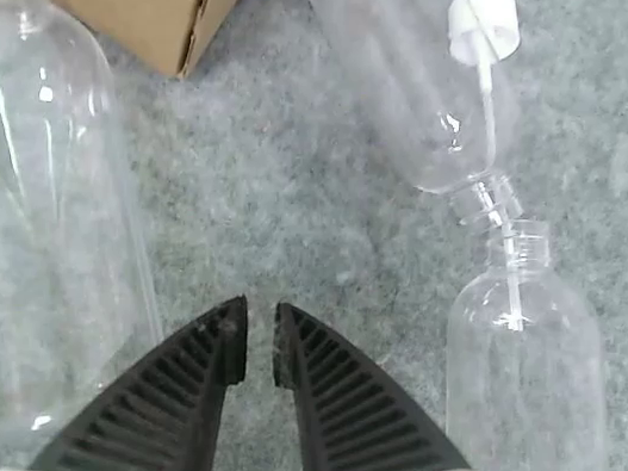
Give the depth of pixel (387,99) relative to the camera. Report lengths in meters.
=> Maybe 0.180 m.
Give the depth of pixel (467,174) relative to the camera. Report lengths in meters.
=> Maybe 0.184 m.
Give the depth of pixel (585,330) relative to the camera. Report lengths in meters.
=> Maybe 0.191 m.
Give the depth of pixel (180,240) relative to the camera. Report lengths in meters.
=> Maybe 0.152 m.
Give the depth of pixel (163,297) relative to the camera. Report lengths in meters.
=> Maybe 0.147 m.
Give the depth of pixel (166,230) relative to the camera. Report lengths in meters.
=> Maybe 0.151 m.
